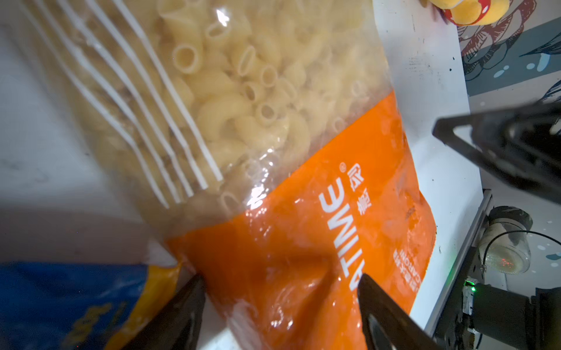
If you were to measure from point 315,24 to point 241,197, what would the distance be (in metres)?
0.08

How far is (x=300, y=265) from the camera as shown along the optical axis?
0.09 meters

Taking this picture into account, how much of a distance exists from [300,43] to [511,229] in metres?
0.55

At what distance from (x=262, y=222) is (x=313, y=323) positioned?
0.05m

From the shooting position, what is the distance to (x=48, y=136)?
7.0 centimetres

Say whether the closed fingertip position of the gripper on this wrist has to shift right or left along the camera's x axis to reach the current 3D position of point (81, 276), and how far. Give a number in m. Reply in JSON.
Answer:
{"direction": "left", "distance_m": 0.052}

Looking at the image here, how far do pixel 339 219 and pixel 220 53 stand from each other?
0.272 feet

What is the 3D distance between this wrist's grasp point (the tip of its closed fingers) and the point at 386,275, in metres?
0.07

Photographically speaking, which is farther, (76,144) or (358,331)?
(358,331)

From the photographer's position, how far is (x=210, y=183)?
6.9 centimetres

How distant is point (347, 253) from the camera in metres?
0.10

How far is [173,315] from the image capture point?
70 mm

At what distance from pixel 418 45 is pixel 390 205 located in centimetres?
26.4

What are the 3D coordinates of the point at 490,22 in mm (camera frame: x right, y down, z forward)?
(336, -221, 312)

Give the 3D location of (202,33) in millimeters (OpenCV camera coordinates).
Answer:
(-24, -41, 63)

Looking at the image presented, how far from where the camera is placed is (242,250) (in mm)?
75

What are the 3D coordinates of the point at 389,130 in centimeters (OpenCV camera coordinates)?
(6.9, -2.4, 12.3)

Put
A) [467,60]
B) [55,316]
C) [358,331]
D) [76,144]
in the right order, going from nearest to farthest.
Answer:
[55,316] < [76,144] < [358,331] < [467,60]

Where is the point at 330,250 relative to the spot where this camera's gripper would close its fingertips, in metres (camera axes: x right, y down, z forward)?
(0.025, -0.015, 0.001)

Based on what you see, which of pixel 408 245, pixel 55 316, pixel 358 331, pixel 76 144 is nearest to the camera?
pixel 55 316

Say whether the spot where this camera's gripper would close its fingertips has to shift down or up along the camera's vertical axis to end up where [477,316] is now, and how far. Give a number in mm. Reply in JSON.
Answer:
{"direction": "down", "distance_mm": 134}

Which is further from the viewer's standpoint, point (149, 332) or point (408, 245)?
point (408, 245)

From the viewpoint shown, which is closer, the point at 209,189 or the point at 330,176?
the point at 209,189

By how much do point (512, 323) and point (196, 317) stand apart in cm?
38.0

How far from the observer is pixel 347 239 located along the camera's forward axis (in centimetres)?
10.1

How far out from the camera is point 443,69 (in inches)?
12.86

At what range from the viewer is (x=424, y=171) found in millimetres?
260
